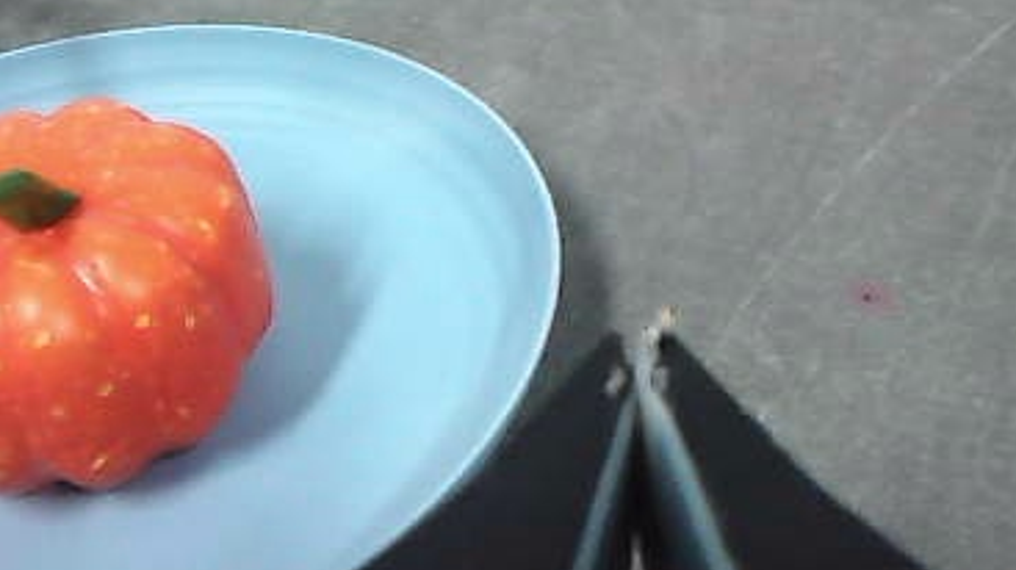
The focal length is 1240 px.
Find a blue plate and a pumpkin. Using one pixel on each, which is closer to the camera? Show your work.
Blue plate: at (405, 211), depth: about 31.7 cm
Pumpkin: at (48, 300), depth: about 22.4 cm
Comparison: 22.4 < 31.7
Answer: pumpkin
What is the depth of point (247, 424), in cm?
26.6
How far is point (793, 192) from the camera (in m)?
0.332
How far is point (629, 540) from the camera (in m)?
0.115
